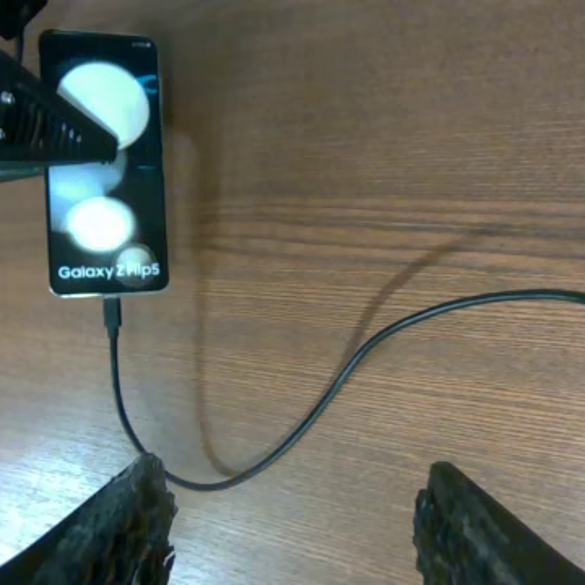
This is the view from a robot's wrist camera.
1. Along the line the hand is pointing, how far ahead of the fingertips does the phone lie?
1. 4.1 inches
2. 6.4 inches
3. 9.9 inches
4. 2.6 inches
3. 9.9 inches
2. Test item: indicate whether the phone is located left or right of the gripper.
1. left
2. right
1. left
